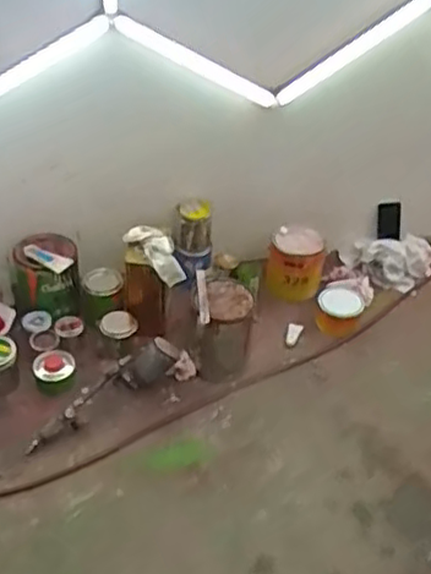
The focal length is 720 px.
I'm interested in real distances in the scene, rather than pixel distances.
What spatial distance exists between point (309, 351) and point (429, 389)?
0.34 metres

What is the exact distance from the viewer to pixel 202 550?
147.2cm

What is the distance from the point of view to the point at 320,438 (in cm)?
177.8

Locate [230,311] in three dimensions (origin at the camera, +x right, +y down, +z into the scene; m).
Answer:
(0.037, 0.061, 1.758)

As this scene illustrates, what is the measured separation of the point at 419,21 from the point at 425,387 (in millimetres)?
978

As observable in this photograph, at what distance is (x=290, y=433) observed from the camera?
1.80 m

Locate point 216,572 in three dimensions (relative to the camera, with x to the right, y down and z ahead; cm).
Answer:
(0.1, 58.4, 144.5)

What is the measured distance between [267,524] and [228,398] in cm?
42.4

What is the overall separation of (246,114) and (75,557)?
1.18 metres

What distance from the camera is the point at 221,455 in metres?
1.68

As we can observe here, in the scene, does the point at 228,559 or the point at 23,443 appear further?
the point at 23,443

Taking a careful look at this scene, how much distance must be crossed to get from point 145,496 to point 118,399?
0.34 metres

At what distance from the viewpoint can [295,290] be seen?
211.7 centimetres

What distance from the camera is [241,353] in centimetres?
183.8

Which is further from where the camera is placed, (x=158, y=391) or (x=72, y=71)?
(x=158, y=391)

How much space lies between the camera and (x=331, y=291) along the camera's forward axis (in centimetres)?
203.3

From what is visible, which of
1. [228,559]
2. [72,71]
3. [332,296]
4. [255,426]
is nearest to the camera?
[228,559]

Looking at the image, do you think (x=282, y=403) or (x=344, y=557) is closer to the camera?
(x=344, y=557)

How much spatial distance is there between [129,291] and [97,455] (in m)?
0.47

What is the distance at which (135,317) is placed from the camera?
1952mm

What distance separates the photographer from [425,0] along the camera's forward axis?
1934 mm

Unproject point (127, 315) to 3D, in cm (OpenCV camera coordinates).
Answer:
(-23.1, 7.5, 189.8)

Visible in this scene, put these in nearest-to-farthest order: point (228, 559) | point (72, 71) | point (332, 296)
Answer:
point (228, 559)
point (72, 71)
point (332, 296)
